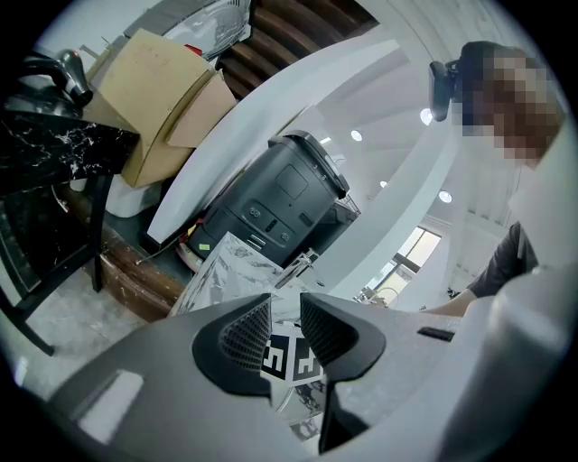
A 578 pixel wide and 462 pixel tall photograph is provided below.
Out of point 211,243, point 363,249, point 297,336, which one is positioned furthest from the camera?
point 211,243

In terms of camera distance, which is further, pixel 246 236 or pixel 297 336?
pixel 246 236

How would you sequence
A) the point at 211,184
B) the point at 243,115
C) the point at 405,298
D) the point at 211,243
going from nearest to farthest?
the point at 243,115 < the point at 211,243 < the point at 211,184 < the point at 405,298

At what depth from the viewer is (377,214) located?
71.7 centimetres

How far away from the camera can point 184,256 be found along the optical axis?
2.280 ft

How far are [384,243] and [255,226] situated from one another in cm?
69.4

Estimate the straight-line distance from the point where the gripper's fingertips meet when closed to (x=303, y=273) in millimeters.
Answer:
804

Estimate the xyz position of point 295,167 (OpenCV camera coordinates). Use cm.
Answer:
(3.8, -32.1, 69.4)

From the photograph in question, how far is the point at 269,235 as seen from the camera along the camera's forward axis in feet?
2.61

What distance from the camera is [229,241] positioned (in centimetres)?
36.5

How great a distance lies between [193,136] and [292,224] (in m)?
0.65

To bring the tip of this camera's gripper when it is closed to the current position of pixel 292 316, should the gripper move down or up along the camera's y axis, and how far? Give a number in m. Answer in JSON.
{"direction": "down", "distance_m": 0.290}

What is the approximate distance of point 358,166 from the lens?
492.0 cm

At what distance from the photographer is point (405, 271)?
157.11 inches

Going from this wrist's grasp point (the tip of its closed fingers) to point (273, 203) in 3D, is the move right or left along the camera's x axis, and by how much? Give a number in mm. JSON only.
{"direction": "left", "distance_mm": 93}

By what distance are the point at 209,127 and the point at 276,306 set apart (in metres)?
0.74

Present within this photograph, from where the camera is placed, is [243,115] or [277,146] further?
[277,146]

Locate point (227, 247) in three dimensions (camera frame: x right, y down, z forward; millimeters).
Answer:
(-158, 53, 329)

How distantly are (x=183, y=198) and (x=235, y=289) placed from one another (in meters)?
0.49

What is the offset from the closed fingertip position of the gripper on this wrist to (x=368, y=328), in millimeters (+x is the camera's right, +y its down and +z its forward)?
(31, -3, -58)

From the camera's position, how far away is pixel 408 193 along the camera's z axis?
609 mm

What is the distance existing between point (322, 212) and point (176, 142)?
83.4cm

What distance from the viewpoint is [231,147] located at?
58.7cm

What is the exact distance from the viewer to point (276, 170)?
2.239 ft

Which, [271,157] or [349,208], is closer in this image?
[271,157]

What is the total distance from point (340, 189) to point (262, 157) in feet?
1.67

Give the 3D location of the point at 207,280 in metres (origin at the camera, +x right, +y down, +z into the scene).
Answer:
(-0.151, 0.099, 0.222)
